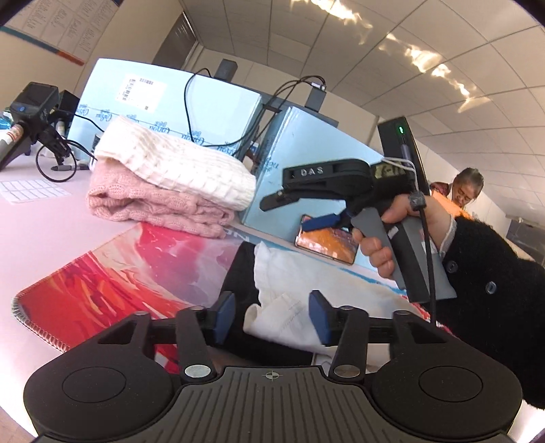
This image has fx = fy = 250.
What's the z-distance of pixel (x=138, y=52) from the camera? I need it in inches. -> 86 inches
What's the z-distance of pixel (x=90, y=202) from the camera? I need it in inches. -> 10 inches
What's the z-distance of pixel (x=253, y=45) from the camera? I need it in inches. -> 127 inches
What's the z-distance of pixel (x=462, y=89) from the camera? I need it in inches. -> 75 inches
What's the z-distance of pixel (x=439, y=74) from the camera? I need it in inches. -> 77 inches
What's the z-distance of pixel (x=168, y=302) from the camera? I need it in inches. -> 7 inches
